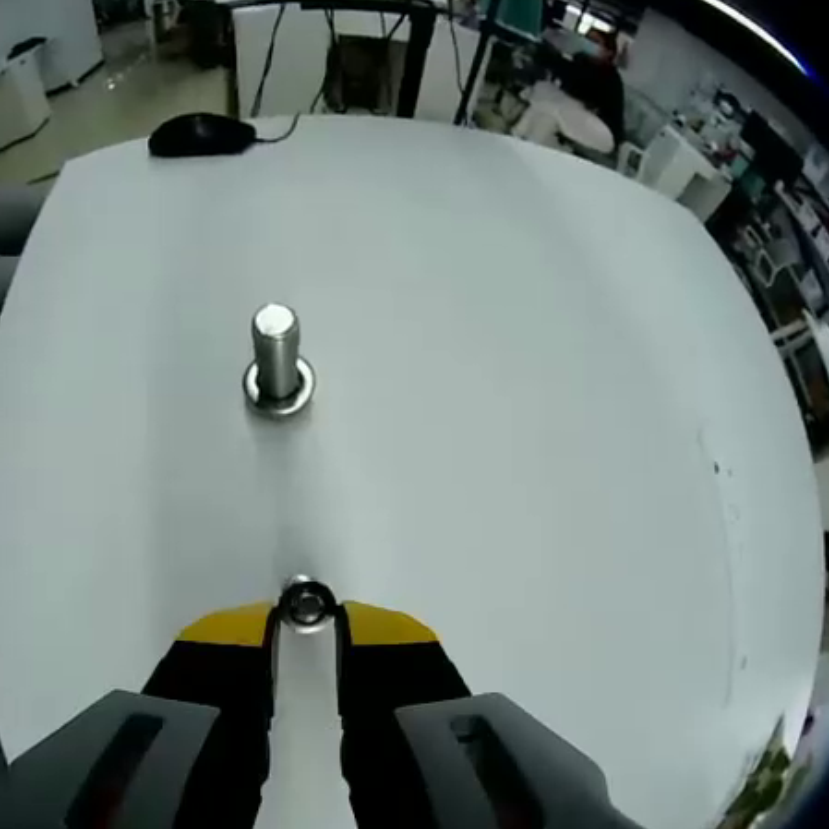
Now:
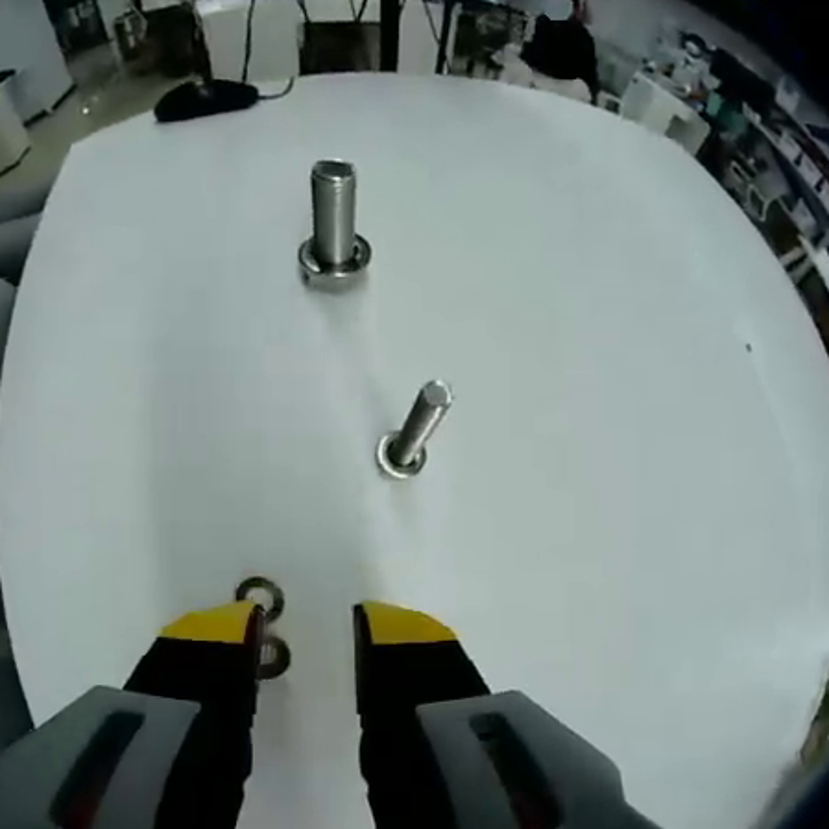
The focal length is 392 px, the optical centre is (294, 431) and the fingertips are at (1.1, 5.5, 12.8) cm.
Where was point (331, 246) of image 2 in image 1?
[272, 385]
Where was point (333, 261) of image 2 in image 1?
[274, 396]
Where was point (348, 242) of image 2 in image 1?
[289, 382]
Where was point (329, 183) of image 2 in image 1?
[269, 338]
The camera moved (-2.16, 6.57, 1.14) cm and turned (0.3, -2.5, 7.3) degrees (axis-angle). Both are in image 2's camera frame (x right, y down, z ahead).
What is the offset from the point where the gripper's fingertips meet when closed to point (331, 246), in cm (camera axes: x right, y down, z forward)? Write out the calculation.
In image 1: (272, 385)
Lens distortion: too large to triangulate
Depth ~ 16.5 cm
Right of the camera ~ 1.7 cm
Down from the camera ~ -8.5 cm
From the fingertips = (right, down, depth) - fingertips = (1.7, -8.5, 16.5) - (1.1, 5.5, 12.8) = (0.6, -14.0, 3.7) cm
Between the fingers? no
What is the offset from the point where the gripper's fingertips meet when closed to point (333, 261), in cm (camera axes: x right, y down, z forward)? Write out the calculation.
In image 1: (274, 396)
Lens distortion: too large to triangulate
Depth ~ 17.4 cm
Right of the camera ~ 1.8 cm
Down from the camera ~ -8.1 cm
From the fingertips = (right, down, depth) - fingertips = (1.8, -8.1, 17.4) - (1.1, 5.5, 12.8) = (0.7, -13.6, 4.6) cm
Between the fingers? no
